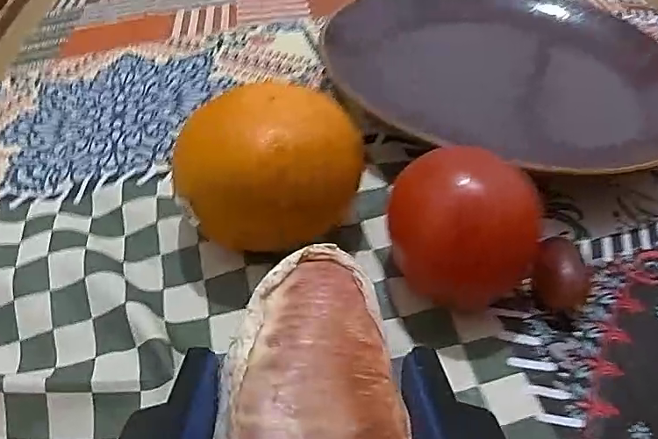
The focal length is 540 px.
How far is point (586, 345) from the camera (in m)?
0.151
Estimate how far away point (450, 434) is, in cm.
8.7
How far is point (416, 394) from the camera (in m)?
0.102
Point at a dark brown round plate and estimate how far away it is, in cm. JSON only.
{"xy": [539, 77], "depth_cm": 25.2}
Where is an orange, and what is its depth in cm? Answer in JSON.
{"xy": [267, 161], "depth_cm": 15.6}
